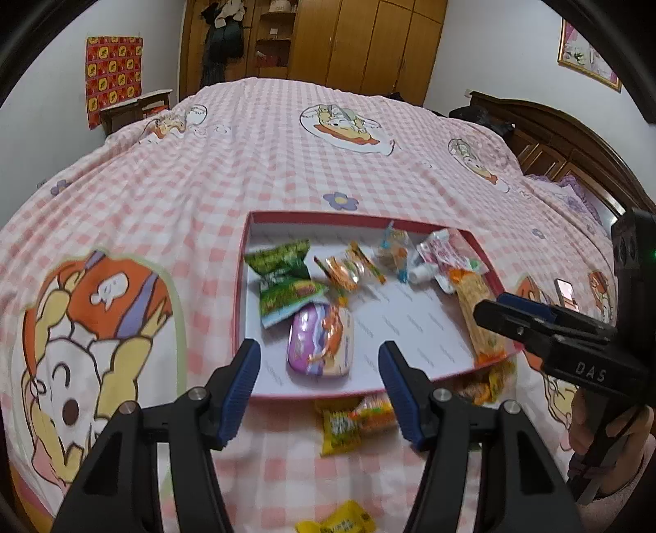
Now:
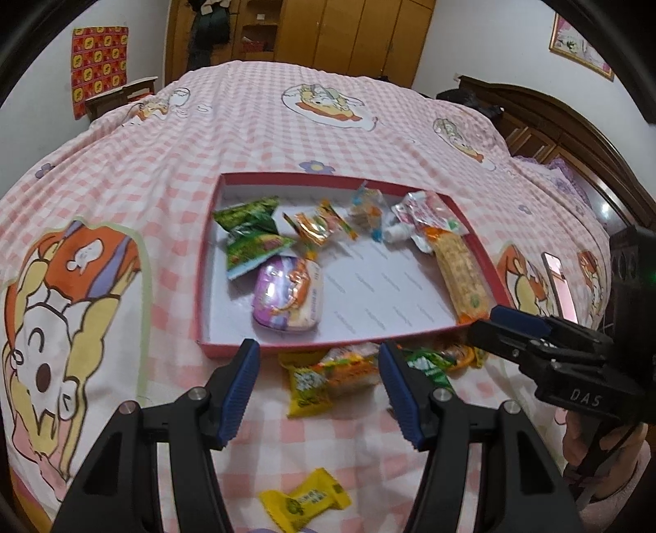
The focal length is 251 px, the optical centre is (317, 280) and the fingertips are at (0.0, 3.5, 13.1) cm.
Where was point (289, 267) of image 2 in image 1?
[322, 315]
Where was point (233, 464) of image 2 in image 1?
[271, 498]
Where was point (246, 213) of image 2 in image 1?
[279, 259]
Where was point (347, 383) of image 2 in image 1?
[377, 427]
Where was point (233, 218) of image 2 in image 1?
[265, 263]
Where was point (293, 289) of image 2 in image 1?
[327, 337]
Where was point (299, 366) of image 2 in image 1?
[334, 411]
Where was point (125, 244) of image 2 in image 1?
[152, 281]
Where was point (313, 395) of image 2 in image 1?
[345, 437]
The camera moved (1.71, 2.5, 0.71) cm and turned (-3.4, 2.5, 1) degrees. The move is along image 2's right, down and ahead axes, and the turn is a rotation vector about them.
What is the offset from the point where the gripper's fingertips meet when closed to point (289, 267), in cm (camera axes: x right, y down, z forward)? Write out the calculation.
Match in image 1: (322, 315)
Lens distortion: small
With the camera's turn undone = (322, 315) rotated by (3.4, -2.5, -1) degrees = (312, 300)
Parallax in y = 300 - 267 = 33 px
Pixels from centre = 300 - 280 = 20 px
Depth = (focal length · move down - pixels from centre · move ahead) / parallax = (251 · 2.5 - 20 · 0.71) / 33 = (627.5 - 14.2) / 33 = 613.3 / 33 = 18.6 cm
Right of the camera = (x - centre x) · depth / focal length = (289 - 317) · 18.6 / 251 = -2.1 cm
Down from the camera = (y - centre y) · depth / focal length = (267 - 280) · 18.6 / 251 = -1.0 cm
From the fingertips = (right, down, depth) - fingertips = (-2.1, -1.0, 18.6) - (0.0, 3.5, 13.1) = (-2.1, -4.5, 5.5) cm
Would closing now pinch that exact spot? no
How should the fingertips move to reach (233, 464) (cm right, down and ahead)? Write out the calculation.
Match in image 1: (271, 498)
Lens distortion: too large to triangulate
Depth ≈ 11.4 cm
Right of the camera ≈ -5.0 cm
Down from the camera ≈ 10.9 cm
From the fingertips = (right, down, depth) - fingertips = (-5.0, 10.9, 11.4) - (0.0, 3.5, 13.1) = (-5.0, 7.4, -1.7) cm
Would closing now pinch that exact spot? no
